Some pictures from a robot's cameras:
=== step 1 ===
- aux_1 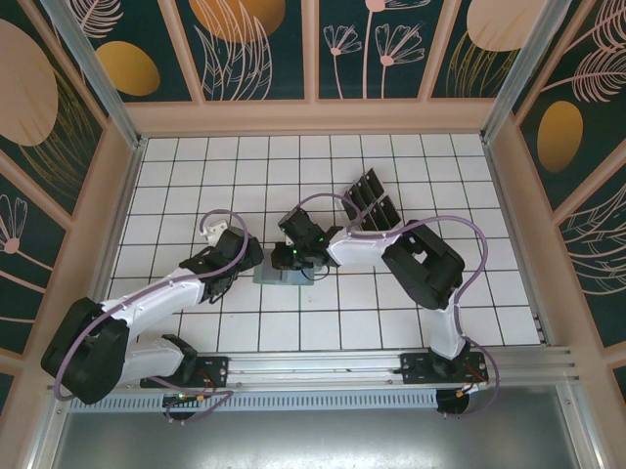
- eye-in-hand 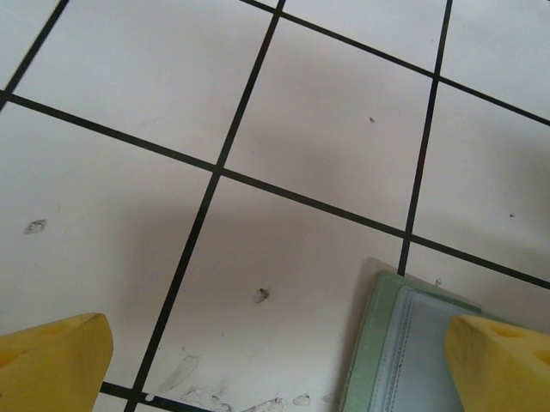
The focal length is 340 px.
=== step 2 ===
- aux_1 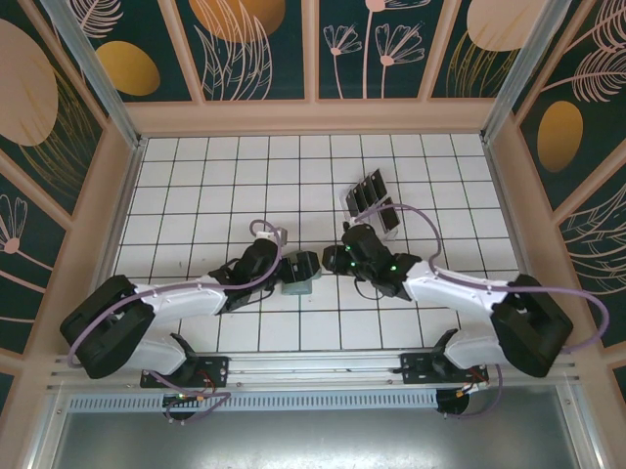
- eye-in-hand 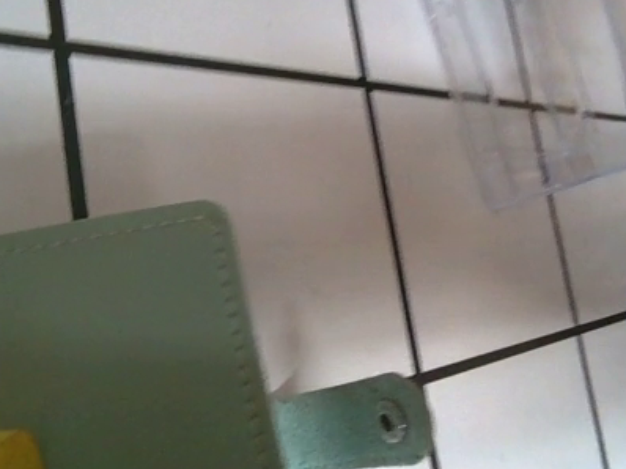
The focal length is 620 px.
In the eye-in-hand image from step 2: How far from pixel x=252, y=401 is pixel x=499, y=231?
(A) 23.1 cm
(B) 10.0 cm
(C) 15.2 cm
(C) 15.2 cm
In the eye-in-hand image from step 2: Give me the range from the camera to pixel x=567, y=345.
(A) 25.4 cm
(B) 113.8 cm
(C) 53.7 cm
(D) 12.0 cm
(A) 25.4 cm
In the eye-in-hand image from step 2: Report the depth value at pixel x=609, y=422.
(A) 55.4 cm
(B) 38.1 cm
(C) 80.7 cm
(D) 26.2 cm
(D) 26.2 cm
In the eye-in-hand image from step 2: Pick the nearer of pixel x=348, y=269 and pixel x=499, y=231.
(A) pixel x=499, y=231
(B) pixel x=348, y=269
(B) pixel x=348, y=269
